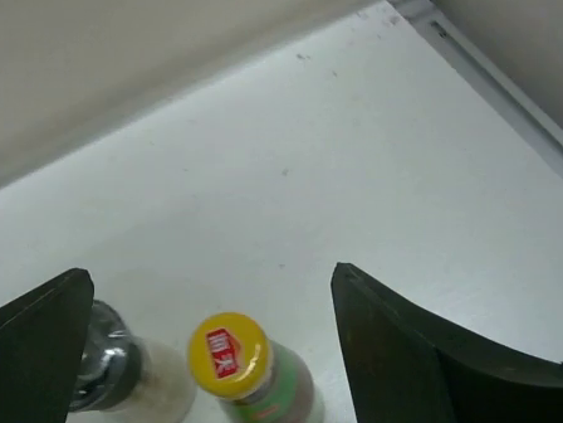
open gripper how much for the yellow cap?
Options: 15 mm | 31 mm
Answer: 31 mm
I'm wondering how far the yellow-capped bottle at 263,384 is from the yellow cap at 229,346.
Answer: 21 mm.
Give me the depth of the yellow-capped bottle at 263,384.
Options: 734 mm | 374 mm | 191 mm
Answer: 191 mm
